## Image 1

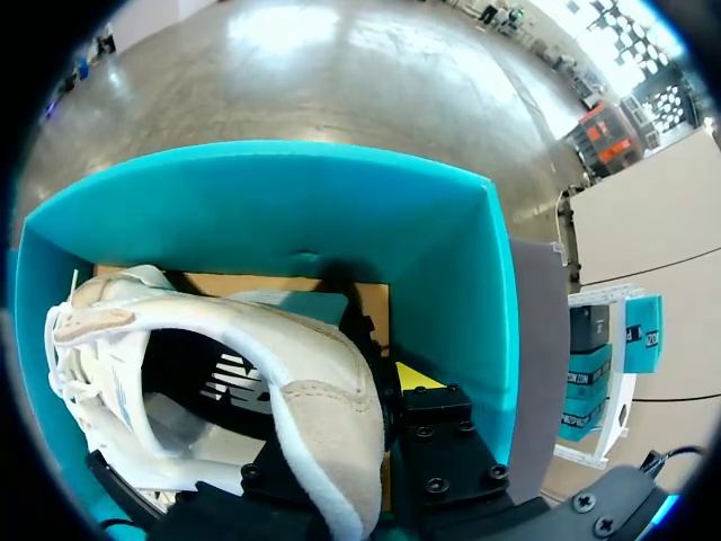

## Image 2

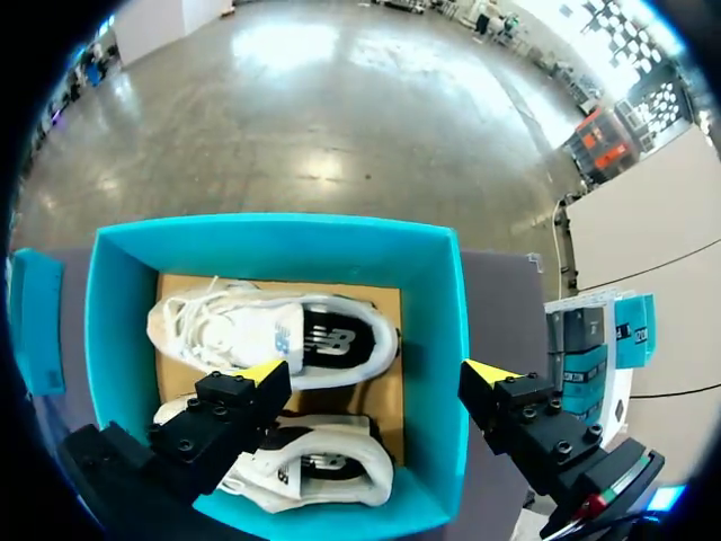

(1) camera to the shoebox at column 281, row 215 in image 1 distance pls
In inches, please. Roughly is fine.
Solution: 4
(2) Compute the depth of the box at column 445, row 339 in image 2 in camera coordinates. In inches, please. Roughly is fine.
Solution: 8
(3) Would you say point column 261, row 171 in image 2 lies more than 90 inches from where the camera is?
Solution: No.
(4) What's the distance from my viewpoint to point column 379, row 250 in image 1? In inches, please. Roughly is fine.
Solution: 6
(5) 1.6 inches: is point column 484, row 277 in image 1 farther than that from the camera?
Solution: Yes.
